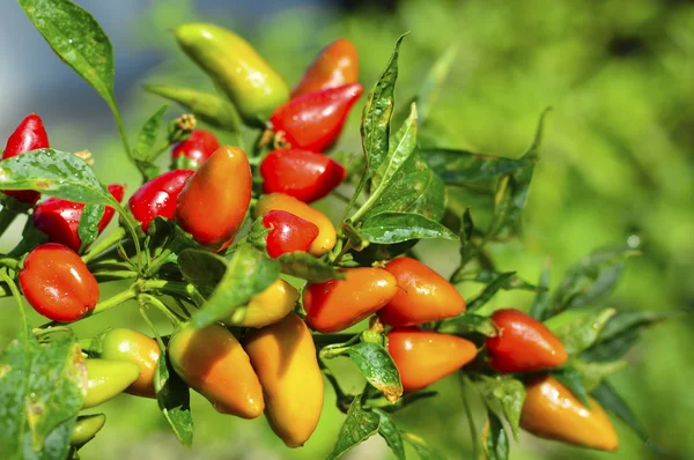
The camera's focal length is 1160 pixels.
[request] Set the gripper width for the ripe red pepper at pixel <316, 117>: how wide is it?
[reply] 0.016 m.
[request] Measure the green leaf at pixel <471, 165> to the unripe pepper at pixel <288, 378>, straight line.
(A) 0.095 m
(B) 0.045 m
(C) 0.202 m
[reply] A
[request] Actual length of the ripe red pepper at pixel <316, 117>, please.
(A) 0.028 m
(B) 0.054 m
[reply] A
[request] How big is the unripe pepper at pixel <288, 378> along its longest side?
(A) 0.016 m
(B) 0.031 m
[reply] B
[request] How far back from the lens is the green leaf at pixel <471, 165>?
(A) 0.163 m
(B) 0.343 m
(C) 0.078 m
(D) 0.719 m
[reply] B
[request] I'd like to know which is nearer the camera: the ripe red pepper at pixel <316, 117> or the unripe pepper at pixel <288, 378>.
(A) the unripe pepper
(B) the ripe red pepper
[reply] A
